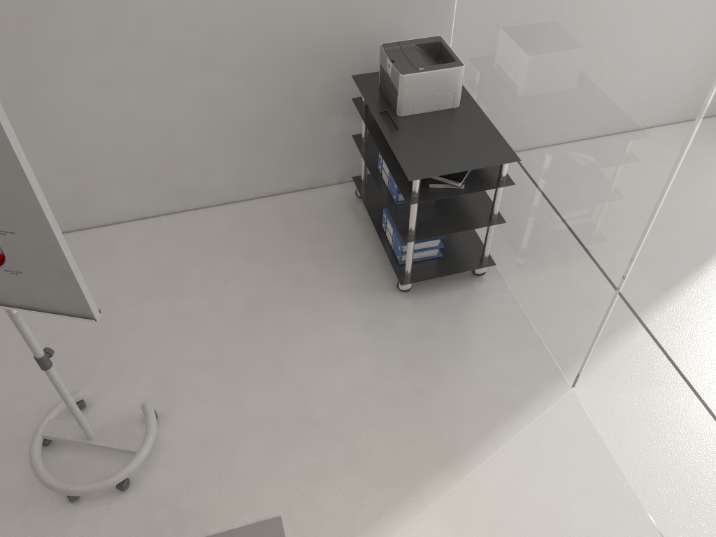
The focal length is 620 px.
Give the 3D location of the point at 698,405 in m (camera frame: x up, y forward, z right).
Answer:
(-0.49, 2.21, 1.21)

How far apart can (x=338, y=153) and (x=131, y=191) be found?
1307 mm

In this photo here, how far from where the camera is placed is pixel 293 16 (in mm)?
3288

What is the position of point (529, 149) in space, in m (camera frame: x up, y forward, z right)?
(0.58, 3.01, 0.83)

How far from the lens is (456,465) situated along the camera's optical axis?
9.20ft

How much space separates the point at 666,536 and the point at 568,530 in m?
0.39

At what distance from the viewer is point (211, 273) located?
3.61 metres

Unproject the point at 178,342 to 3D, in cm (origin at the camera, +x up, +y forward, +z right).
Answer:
(-39, 327, -95)

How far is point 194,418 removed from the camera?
9.73 ft

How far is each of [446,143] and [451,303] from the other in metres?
0.91

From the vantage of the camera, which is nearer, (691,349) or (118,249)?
(691,349)

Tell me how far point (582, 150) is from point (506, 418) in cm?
129

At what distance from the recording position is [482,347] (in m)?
3.26

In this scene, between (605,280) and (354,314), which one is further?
(354,314)

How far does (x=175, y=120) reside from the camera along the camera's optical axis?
352 centimetres

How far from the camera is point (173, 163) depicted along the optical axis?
3721 mm

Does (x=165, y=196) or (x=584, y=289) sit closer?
(x=584, y=289)

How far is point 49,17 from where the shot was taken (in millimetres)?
2961

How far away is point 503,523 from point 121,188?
2803 millimetres

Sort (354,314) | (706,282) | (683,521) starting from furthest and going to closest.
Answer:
(354,314) → (683,521) → (706,282)

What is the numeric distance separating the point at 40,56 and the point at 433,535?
291 centimetres

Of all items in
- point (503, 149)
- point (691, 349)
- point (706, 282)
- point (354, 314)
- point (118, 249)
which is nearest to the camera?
point (706, 282)

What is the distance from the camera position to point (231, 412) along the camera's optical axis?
9.80ft
